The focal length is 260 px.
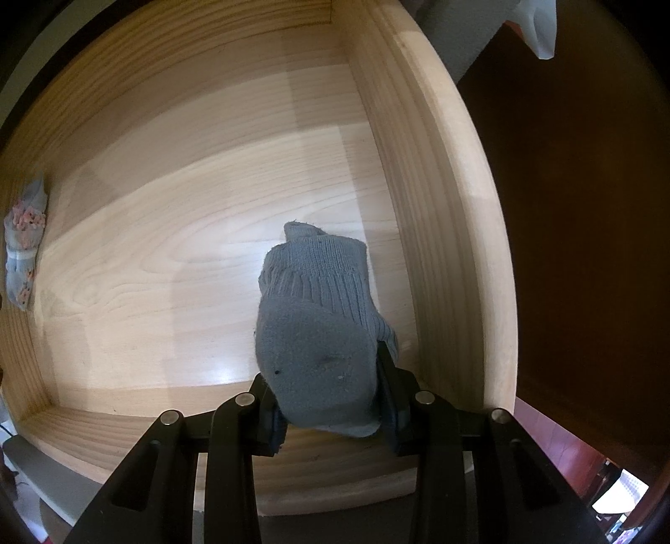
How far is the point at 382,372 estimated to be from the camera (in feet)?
0.29

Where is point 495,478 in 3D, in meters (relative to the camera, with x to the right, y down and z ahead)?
(0.046, 0.054, 0.047)

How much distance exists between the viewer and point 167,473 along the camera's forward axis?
4.6 cm

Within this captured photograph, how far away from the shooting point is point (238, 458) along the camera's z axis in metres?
0.05

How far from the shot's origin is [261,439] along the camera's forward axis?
6.7 cm

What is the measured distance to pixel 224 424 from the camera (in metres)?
0.06

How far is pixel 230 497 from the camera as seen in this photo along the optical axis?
0.136 ft

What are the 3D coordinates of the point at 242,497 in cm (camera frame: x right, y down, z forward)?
(-2.1, 4.8, 4.2)

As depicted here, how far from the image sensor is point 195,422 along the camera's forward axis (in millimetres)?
68

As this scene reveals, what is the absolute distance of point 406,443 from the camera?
0.07m

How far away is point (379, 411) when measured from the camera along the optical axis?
0.279ft

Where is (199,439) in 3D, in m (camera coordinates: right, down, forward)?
(-0.042, 0.048, 0.063)
